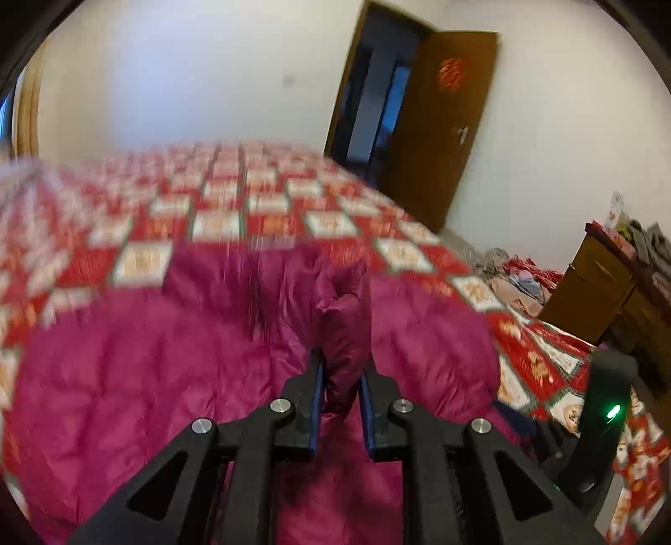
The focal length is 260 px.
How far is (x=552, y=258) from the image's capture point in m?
1.24

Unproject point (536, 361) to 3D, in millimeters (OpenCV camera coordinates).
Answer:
(286, 105, 284)

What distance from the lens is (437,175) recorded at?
1.97 meters

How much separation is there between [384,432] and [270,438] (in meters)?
0.03

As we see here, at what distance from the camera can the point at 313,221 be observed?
0.46 meters

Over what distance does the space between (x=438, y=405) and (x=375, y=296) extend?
145 millimetres

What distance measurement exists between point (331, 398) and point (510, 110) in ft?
7.24

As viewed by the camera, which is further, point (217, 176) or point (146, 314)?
point (217, 176)

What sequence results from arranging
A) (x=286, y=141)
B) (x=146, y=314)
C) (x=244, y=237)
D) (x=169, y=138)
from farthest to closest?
1. (x=286, y=141)
2. (x=169, y=138)
3. (x=244, y=237)
4. (x=146, y=314)

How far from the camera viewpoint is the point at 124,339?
0.512 feet

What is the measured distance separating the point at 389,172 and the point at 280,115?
50.44 inches

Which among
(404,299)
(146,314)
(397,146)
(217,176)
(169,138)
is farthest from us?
(397,146)

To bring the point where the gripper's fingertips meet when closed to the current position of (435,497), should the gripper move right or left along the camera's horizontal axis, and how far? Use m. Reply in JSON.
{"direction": "right", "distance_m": 0.022}

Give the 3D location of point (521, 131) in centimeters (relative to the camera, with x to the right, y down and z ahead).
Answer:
(130.0, -111.8, 123.7)

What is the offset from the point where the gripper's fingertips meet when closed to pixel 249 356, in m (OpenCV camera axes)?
(-0.074, 0.021, 0.070)

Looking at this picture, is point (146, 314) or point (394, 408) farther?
point (146, 314)

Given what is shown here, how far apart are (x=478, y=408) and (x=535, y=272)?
1.59 metres

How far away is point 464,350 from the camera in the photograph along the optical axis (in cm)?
24.5

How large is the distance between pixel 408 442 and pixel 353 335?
4.9 centimetres

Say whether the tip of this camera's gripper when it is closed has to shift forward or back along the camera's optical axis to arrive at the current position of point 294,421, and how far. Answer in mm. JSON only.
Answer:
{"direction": "back", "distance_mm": 58}

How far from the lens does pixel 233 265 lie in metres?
0.24

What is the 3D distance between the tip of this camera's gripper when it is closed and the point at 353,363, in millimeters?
31

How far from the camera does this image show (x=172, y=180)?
522mm

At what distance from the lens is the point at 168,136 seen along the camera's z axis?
1.34m

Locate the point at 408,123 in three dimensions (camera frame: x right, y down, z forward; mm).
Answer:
(674, -1599, 2081)

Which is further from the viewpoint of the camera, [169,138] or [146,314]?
[169,138]

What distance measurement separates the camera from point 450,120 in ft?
5.53
